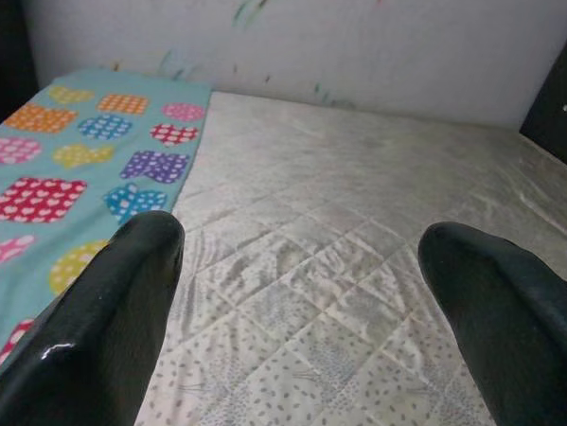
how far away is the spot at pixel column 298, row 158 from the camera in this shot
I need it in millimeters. 1049 mm.
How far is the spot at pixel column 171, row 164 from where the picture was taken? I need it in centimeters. 90.1 cm.
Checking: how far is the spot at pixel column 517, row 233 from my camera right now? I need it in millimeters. 913 mm.
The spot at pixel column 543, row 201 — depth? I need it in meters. 1.091 m.
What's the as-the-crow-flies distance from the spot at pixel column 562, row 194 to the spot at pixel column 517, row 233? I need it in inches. 14.8 in.
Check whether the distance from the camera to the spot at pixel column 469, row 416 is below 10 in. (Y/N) N.
